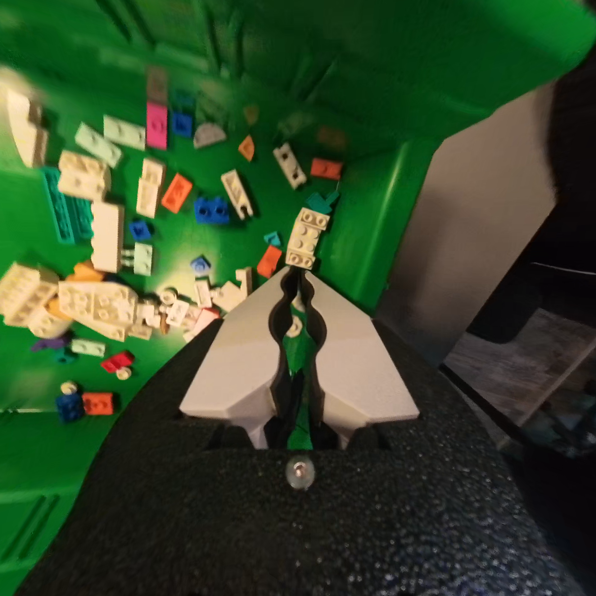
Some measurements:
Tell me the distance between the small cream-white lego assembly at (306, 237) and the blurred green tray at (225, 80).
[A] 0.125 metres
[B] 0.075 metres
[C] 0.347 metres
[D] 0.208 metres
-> B
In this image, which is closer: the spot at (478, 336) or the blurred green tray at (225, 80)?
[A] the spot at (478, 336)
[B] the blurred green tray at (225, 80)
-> B
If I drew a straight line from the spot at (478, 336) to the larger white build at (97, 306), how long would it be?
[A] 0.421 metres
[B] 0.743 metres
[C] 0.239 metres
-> A
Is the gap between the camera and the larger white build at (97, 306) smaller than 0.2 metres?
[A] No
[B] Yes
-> B
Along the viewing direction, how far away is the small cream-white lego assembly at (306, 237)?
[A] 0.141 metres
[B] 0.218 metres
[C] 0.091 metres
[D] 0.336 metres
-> A
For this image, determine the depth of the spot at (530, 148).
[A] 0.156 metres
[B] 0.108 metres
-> A
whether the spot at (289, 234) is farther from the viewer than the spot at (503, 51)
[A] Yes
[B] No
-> A
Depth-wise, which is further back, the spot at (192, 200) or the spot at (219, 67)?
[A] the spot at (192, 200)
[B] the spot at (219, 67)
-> A
